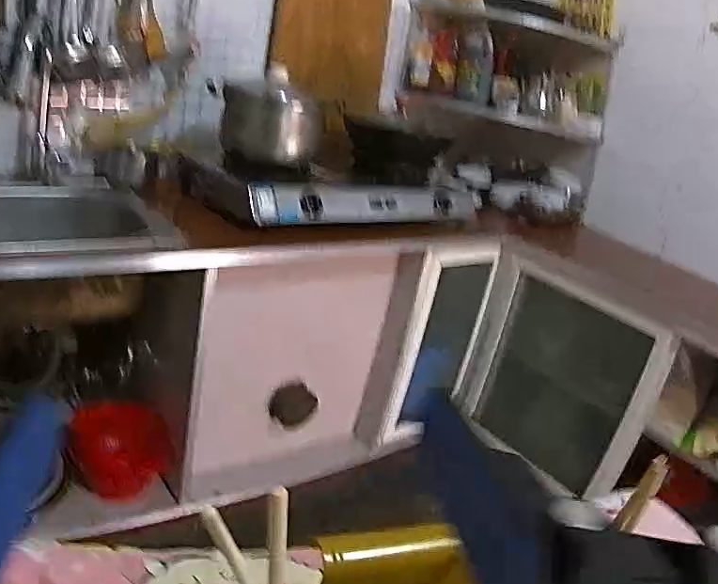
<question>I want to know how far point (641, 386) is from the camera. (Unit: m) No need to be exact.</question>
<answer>1.31</answer>
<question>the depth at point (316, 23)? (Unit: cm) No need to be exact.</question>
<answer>157</answer>
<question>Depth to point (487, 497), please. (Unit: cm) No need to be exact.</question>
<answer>9</answer>
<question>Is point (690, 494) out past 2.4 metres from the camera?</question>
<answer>no</answer>
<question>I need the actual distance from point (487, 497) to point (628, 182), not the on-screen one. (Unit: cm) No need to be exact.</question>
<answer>202</answer>
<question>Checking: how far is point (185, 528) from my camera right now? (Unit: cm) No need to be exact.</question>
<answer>120</answer>
